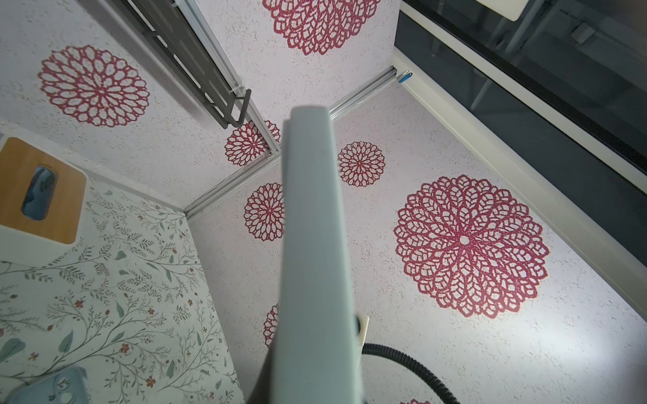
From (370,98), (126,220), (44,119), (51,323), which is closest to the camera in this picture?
(51,323)

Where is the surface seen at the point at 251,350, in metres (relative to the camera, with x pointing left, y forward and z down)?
(0.162, 0.705, 0.439)

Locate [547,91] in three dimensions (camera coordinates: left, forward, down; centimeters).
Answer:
(-159.7, 148.7, -66.6)

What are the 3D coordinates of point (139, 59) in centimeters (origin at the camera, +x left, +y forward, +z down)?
(33.8, 46.6, -27.1)

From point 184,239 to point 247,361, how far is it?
41.3 cm

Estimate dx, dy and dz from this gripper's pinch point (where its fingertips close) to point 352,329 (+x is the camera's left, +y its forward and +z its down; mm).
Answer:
(-10, -50, -27)

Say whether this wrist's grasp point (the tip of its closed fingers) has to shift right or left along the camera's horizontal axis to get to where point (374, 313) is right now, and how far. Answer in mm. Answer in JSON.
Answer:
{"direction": "right", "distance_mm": 205}

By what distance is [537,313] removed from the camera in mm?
570

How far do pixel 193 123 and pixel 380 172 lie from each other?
23.62 inches

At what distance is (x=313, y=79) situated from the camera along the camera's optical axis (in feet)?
2.391

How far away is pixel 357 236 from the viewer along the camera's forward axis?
73.3 cm

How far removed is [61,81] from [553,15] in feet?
8.017

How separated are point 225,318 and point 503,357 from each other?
0.783m

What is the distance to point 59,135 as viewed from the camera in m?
0.495

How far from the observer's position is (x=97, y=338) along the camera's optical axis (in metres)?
0.380

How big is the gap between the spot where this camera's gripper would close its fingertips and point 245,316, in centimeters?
74.3

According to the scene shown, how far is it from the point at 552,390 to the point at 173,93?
3.620ft

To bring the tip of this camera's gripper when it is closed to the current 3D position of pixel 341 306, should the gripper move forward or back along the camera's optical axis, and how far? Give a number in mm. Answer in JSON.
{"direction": "back", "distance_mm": 49}

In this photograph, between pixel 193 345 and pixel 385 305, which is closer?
pixel 193 345

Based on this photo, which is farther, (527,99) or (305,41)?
(527,99)

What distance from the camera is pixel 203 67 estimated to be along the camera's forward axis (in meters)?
0.482

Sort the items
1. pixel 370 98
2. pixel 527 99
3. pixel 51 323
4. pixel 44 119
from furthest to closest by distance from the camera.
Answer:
pixel 527 99 > pixel 370 98 > pixel 44 119 > pixel 51 323

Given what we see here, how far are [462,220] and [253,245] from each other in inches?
26.60

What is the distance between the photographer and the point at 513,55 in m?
1.669

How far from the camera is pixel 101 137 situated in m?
0.543

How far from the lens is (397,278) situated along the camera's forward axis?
26.33 inches

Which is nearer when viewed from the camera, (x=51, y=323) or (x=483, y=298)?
(x=51, y=323)
